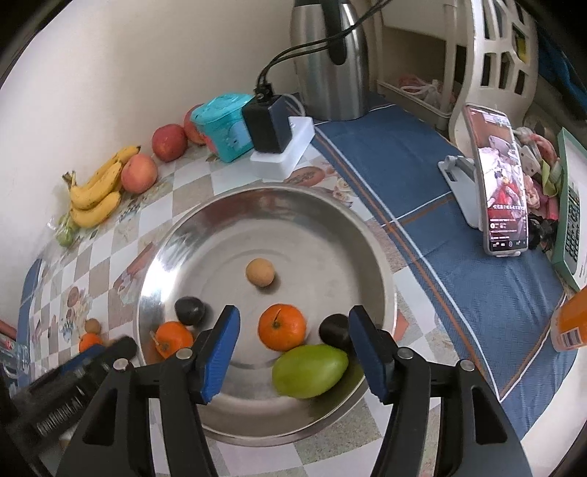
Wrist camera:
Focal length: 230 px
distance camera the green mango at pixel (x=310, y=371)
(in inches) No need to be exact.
5
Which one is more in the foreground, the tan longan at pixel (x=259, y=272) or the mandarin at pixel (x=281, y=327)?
mandarin
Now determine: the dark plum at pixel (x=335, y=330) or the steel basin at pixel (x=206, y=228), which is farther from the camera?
steel basin
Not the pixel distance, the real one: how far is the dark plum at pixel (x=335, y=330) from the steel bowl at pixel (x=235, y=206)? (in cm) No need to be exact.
16
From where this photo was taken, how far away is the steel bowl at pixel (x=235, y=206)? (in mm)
232
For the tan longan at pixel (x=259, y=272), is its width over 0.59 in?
yes
